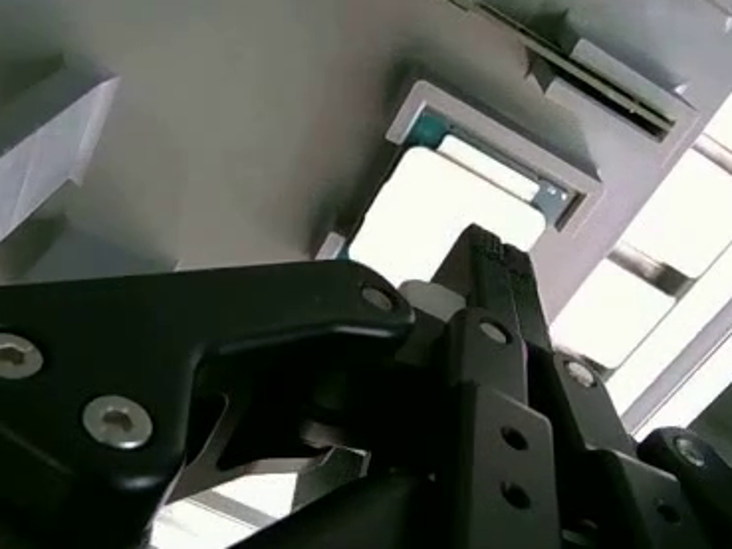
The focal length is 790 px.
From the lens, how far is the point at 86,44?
21.1cm

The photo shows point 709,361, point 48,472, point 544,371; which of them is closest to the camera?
point 48,472

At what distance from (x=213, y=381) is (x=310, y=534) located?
2.7 cm

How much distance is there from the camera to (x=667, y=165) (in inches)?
8.48

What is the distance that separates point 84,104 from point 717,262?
7.28 inches

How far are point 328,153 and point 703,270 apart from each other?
119 millimetres

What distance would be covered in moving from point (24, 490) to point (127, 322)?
0.02 m

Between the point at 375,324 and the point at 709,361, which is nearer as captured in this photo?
the point at 375,324

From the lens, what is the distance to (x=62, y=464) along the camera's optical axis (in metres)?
0.07

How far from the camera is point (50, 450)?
7.0 cm

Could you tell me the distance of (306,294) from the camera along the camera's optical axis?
0.11 meters

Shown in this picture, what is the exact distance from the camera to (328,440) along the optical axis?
0.368 ft

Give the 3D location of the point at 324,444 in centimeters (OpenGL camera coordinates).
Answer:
(-0.6, -2.5, -11.3)

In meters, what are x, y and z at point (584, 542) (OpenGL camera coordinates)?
(0.027, -0.033, -0.092)

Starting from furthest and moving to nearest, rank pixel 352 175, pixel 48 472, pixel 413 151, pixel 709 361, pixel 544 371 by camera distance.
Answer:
pixel 709 361
pixel 352 175
pixel 413 151
pixel 544 371
pixel 48 472

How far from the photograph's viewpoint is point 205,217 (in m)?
0.23

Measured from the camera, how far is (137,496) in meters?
0.07

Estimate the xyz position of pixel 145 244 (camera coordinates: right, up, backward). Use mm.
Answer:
(-65, 8, -236)

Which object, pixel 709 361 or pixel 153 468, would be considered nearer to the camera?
pixel 153 468

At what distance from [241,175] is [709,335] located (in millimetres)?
154

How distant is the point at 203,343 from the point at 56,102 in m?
0.12

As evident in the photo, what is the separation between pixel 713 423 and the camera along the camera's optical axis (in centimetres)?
129.7
